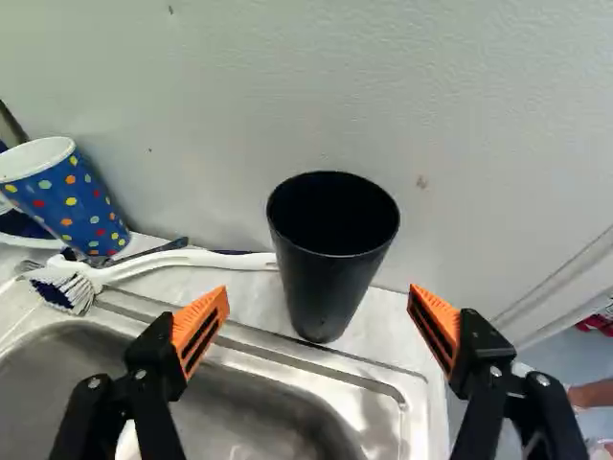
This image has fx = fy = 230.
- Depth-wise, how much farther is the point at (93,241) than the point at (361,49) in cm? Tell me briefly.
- The depth of the point at (93,241) exceeds that of the point at (361,49) by 15.2 cm.
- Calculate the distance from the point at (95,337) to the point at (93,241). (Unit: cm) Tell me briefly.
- The real-world distance between the point at (95,337) and the point at (93,241) is approximately 12.1 cm.
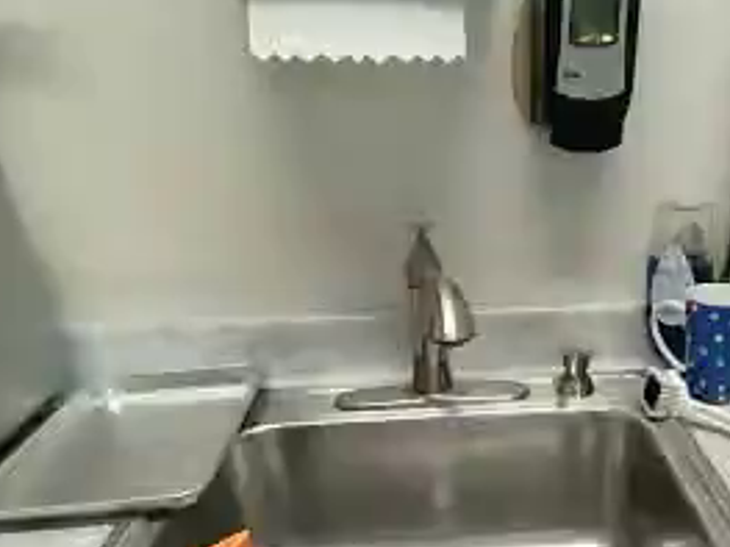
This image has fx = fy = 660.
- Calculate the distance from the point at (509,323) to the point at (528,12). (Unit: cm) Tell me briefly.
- The real-world distance between the point at (509,323) and the point at (528,12) is approximately 39.4 cm.
